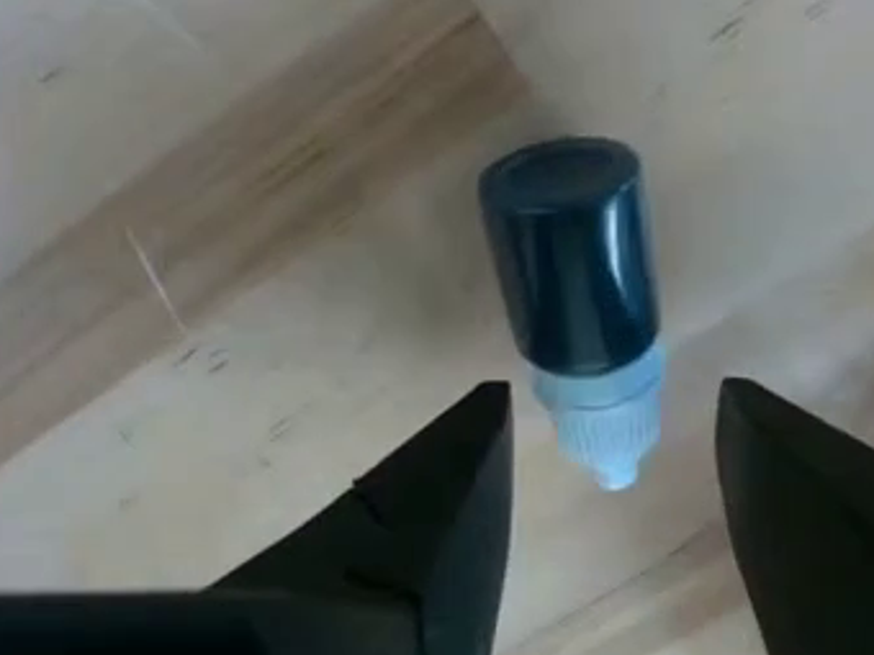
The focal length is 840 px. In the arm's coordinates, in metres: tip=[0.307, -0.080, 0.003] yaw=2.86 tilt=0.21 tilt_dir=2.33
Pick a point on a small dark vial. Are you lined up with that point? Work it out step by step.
Small dark vial: pixel (569, 294)
Spot straight below the gripper: (634, 426)
Gap right in the image ≈ -0.010 m
Gap up in the image ≈ 0.023 m
Image right, in the arm's axes = (cos(yaw), sin(yaw)) = (cos(2.86), sin(2.86)) = (-0.961, 0.278)
Image up, in the arm's axes = (-sin(yaw), cos(yaw)) = (-0.278, -0.961)
Move = gap right × image right + gap up × image up = -0.010 × (-0.961, 0.278) + 0.023 × (-0.278, -0.961) = (0.003, -0.025) m
Target = tip + move = (0.307, -0.080) + (0.003, -0.025) = (0.310, -0.105) m
Length of the move = √(0.003² + (-0.025)²) = 0.025 m
Lined up (within 0.02 m)? 0.025 ≥ 0.02, so no
